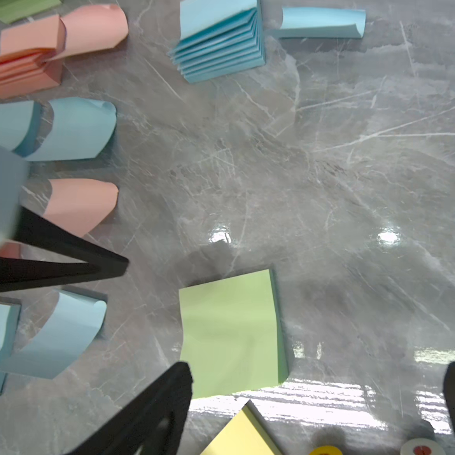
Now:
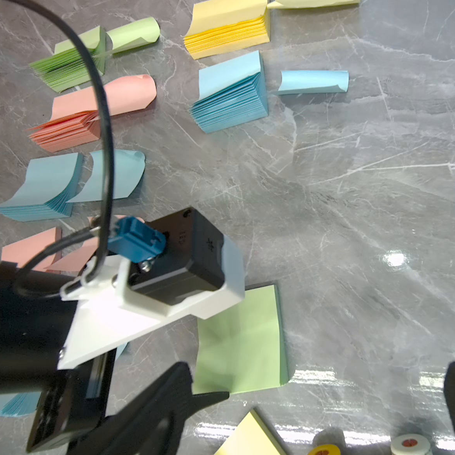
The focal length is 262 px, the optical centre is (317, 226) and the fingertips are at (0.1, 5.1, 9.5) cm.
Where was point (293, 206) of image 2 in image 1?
[294, 176]
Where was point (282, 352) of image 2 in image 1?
[279, 346]
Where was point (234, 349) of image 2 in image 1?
[224, 341]
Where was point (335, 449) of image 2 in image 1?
[337, 452]
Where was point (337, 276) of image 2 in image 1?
[344, 261]
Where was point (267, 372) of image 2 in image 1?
[263, 368]
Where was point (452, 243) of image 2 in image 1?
out of view
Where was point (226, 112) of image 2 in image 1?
[214, 57]
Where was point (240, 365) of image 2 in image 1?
[232, 359]
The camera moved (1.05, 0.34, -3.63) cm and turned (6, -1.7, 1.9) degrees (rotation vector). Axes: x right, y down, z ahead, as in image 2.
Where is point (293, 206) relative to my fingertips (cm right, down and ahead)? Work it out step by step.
Same point in image 1: (294, 176)
Lens distortion: small
With the camera's turn undone = (294, 176) rotated by (-6, 1.7, -1.9) degrees = (301, 205)
Shift in x = 301 − 293 = 8 px, too small to triangulate
Depth ≈ 25.9 cm
Right of the camera = (x − centre x) × depth / focal length = (293 − 317) × 25.9 / 262 = -2.4 cm
Down from the camera = (y − centre y) × depth / focal length = (206 − 226) × 25.9 / 262 = -2.0 cm
Offset = (right, down, depth) − fingertips = (-2.4, -2.0, 25.9) − (0.1, 5.1, 9.5) = (-2.5, -7.1, 16.4) cm
Between the fingers? no
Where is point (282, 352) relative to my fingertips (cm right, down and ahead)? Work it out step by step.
Same point in image 1: (279, 346)
Lens distortion: small
With the camera's turn undone = (279, 346) rotated by (-6, 1.7, -1.9) degrees = (290, 382)
Shift in y = 382 − 352 = 30 px
Pixels from centre = 382 − 226 = 156 px
Depth = (focal length × move down − pixels from centre × move ahead) / shift = (262 × 0.34 − 156 × (-3.63)) / 30 = (89.08 − (-566.28)) / 30 = 655.36 / 30 = 21.8 cm
Right of the camera ≈ -3.0 cm
Down from the camera ≈ 9.8 cm
Offset = (right, down, depth) − fingertips = (-3.0, 9.8, 21.8) − (0.1, 5.1, 9.5) = (-3.1, 4.7, 12.3) cm
Between the fingers? no
